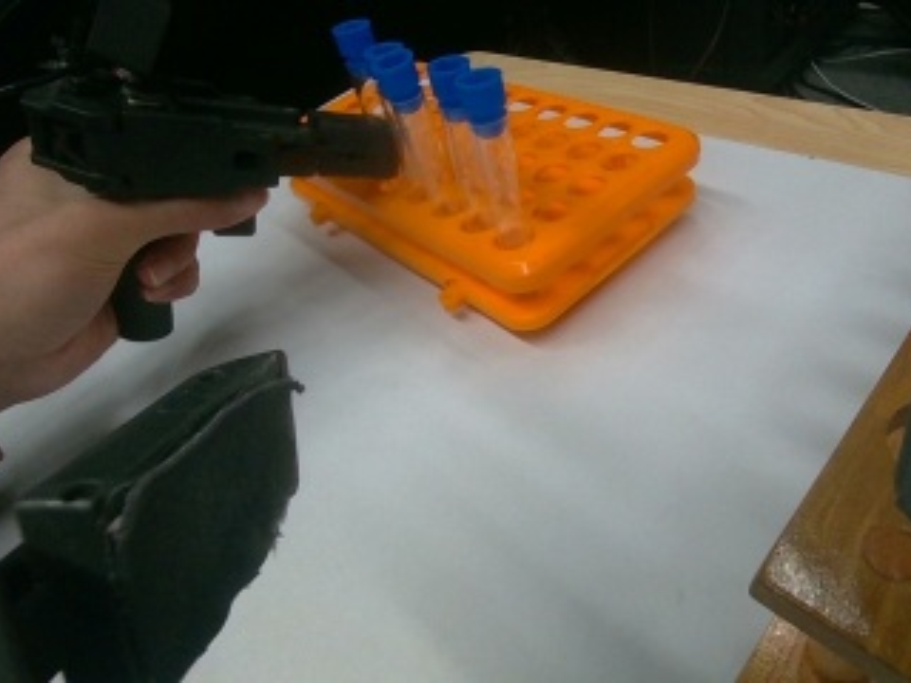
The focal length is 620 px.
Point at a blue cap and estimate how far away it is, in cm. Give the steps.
Pixel: (479, 83)
Edge pixels: (475, 69), (495, 131)
Apparent size = √((495 − 475)² + (131 − 69)²) = 65 px
Actual size ≈ 2.2 cm
Depth = focal length × actual size ÷ apparent size = 620 × 2.2 ÷ 65 = 21.0 cm
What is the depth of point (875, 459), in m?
0.12
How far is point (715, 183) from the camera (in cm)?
33.9
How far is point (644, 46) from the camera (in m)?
1.46
